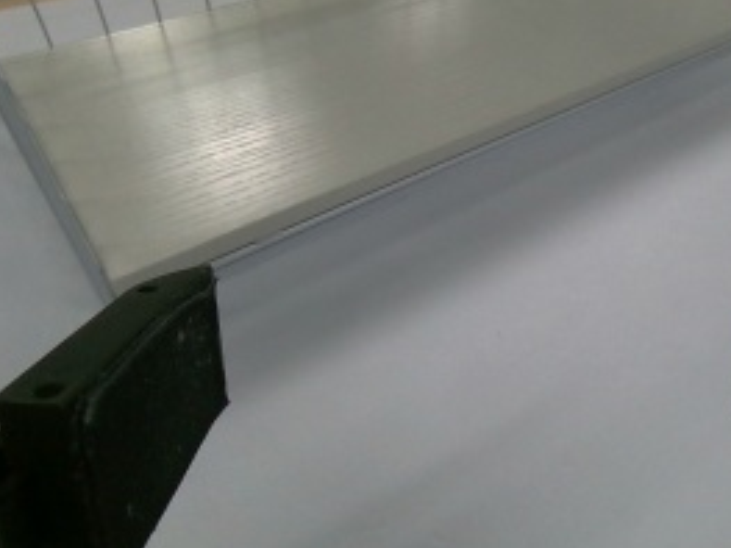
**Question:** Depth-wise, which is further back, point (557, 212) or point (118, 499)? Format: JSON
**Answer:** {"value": "point (557, 212)"}

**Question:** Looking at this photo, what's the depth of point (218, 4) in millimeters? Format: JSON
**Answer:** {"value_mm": 361}

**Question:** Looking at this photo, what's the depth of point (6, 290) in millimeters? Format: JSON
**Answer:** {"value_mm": 223}

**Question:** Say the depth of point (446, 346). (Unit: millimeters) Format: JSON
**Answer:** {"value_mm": 202}

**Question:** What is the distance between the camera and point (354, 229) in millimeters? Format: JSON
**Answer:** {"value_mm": 239}

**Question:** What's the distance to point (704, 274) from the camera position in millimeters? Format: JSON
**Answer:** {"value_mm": 219}

